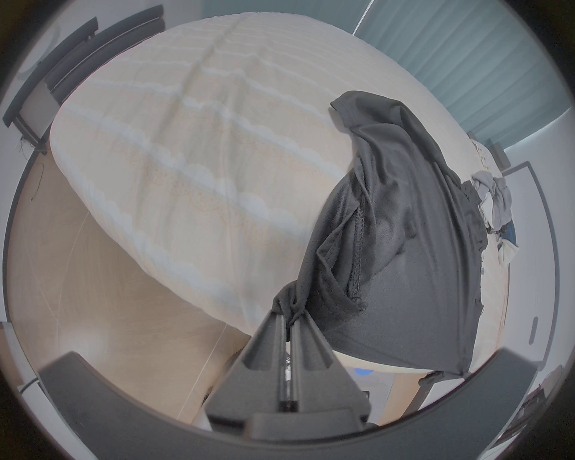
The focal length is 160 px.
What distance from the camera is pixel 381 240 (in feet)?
0.46

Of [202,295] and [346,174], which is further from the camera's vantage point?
[346,174]

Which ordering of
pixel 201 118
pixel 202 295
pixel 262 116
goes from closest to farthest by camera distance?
pixel 202 295, pixel 201 118, pixel 262 116

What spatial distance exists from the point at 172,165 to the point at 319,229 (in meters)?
0.14

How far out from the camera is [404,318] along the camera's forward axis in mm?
151

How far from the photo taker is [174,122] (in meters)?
0.12

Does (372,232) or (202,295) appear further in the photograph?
(372,232)

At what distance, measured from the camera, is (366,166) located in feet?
0.49

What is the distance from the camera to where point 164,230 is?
10.0 cm

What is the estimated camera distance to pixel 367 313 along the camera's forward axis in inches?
5.36

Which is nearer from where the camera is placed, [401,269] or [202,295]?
[202,295]

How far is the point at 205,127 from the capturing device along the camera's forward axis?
125 millimetres

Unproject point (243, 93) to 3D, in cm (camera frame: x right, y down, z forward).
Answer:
(-5.1, -16.5, 14.7)

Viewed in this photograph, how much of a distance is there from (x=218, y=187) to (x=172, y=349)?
641 millimetres

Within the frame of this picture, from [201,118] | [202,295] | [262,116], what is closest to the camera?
[202,295]

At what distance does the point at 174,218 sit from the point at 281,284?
0.10 m

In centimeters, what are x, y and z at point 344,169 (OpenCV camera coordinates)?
(6.2, -6.5, 15.5)

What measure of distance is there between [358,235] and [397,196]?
0.242 ft

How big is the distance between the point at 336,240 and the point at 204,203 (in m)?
0.11

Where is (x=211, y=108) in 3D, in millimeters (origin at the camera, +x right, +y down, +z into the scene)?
(-81, -130, 131)

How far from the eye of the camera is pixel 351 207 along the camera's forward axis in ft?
0.45

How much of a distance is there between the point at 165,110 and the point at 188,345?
25.47 inches

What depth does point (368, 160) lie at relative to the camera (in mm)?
153
